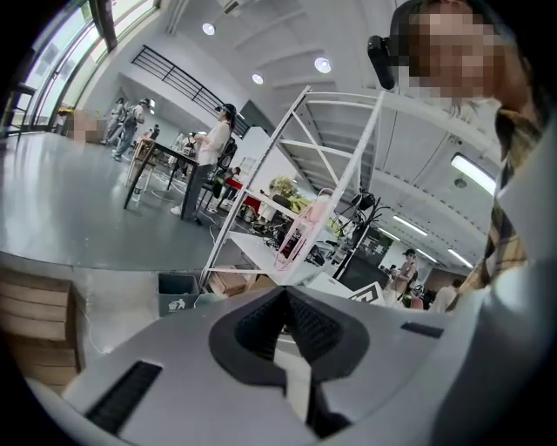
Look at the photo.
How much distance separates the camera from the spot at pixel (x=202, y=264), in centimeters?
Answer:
approximately 97.1 cm
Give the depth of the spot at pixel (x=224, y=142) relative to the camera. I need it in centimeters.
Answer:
approximately 137.1 cm
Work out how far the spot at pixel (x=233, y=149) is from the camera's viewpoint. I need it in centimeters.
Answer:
approximately 152.1 cm
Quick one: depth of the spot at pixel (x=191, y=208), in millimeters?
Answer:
approximately 1503 mm
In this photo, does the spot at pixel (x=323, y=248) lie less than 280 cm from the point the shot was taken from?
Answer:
yes
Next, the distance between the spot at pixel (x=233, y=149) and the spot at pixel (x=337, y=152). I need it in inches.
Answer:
approximately 54.6 in
